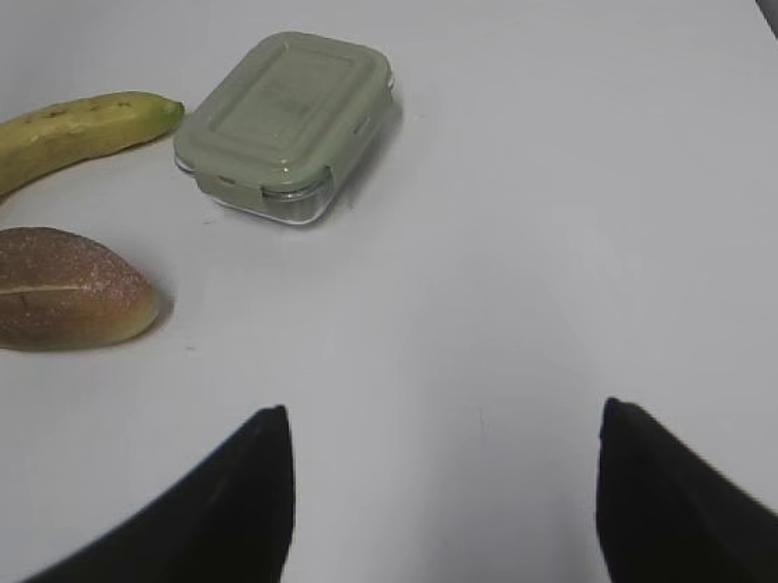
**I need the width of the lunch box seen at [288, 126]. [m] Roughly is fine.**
approx. 0.11 m

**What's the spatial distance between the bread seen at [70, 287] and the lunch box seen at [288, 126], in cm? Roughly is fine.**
approx. 15 cm

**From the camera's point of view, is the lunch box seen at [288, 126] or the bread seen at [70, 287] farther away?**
the lunch box

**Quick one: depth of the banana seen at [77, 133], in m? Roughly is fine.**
approx. 0.47 m

